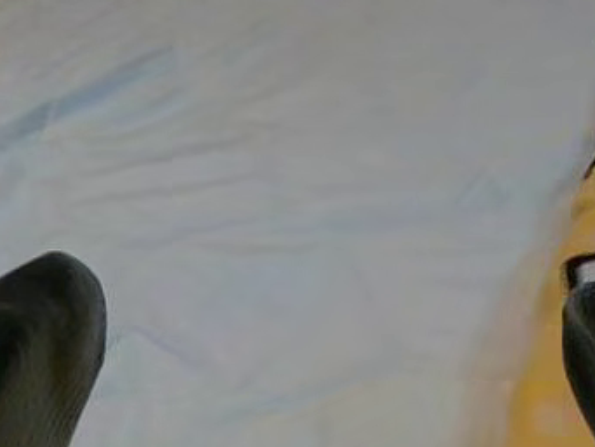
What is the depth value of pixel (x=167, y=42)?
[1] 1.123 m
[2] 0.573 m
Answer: [2]
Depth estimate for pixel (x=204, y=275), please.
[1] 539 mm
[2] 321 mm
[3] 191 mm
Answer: [2]
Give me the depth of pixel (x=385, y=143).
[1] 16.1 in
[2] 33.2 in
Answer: [1]
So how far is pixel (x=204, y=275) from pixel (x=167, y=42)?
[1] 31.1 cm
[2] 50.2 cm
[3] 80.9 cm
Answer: [1]
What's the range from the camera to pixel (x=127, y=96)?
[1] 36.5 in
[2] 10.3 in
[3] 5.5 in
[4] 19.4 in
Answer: [4]
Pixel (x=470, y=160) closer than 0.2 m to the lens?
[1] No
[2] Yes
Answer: [1]
